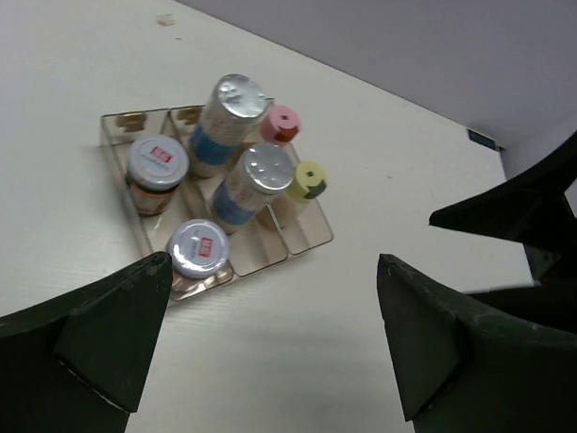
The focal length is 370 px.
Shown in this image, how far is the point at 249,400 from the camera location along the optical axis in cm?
44.1

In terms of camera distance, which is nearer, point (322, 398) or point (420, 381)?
point (420, 381)

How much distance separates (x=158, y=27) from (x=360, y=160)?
399mm

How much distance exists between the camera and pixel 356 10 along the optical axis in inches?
24.74

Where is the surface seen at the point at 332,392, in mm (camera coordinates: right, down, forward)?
(60, 237, 494)

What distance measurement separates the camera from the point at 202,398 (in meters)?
0.418

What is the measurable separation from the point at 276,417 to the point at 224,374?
0.277ft

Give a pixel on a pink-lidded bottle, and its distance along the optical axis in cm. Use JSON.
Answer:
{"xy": [280, 124], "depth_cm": 46.8}

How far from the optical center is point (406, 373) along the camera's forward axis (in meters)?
0.112

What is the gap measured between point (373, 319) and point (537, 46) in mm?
601

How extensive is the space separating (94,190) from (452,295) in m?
0.446

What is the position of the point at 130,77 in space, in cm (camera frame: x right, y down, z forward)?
(-22.3, -19.6, 52.0)

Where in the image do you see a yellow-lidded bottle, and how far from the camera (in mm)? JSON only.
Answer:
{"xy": [308, 179], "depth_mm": 459}

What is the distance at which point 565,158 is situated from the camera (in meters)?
0.249

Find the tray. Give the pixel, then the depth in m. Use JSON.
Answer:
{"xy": [312, 240], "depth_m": 0.552}

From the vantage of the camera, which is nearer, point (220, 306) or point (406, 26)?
point (220, 306)

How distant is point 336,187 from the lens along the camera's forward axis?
0.629m

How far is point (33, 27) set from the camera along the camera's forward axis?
47.8 centimetres

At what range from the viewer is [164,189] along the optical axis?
1.296ft

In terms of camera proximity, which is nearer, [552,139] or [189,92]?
[189,92]
